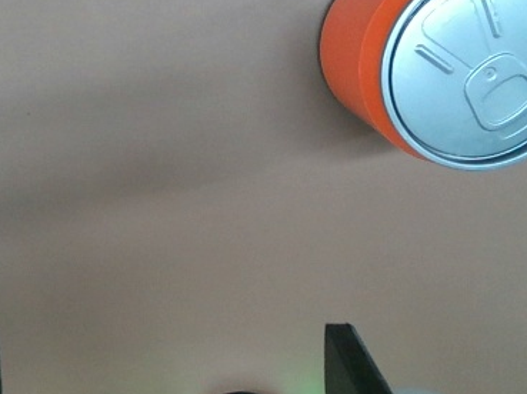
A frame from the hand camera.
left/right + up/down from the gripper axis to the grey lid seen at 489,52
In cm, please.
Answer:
Right by 23.7cm and up by 9.1cm.
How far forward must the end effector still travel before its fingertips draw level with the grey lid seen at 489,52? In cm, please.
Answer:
27.0cm.
